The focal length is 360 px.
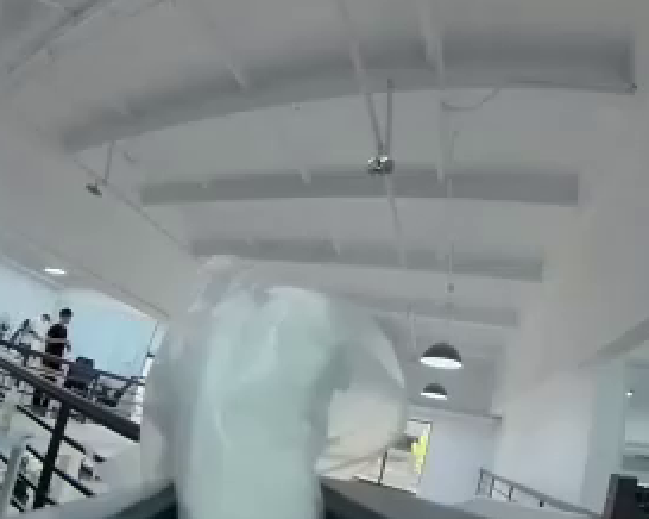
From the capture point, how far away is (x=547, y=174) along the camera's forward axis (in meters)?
3.283

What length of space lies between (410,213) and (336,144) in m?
1.275

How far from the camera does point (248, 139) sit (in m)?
3.581

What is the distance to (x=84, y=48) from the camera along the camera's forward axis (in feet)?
8.140

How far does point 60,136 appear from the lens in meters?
3.690

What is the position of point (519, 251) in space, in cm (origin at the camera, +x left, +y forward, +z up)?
(-246.3, 441.9, 12.8)

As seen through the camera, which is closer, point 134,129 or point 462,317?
point 134,129

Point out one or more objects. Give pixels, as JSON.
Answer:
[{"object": "tissue", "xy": [255, 484]}]

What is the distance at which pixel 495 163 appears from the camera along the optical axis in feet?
10.880

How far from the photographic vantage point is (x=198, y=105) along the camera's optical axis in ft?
10.081

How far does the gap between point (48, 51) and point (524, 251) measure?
17.965ft

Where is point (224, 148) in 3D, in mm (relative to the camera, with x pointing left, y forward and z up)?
(1065, 3775, 1233)

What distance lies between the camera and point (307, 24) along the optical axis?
2.333 meters

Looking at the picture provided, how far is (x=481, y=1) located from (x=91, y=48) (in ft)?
9.859

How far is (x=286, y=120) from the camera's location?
3256 mm

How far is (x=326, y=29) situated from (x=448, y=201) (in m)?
2.129

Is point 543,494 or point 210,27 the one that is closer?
point 210,27

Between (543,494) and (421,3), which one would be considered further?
(543,494)
